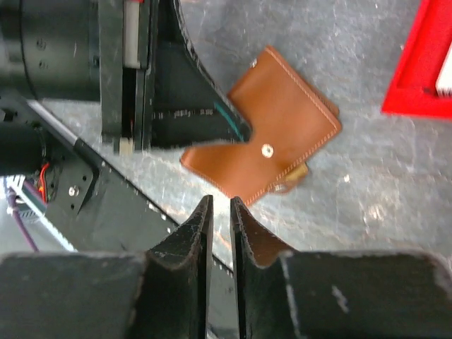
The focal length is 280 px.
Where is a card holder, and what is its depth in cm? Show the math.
Pixel: (275, 138)
Edge pixels: (221, 191), (307, 81)
Apparent size = sqrt((307 - 221)^2 + (191 - 81)^2) = 140 px
Physical size: about 10.6 cm
Depth = focal length * physical size / apparent size = 280 * 10.6 / 140 = 21.2 cm
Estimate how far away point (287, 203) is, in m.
0.23
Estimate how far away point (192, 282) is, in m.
0.06
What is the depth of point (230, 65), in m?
0.24
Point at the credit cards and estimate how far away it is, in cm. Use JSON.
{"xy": [445, 78], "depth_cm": 13.5}
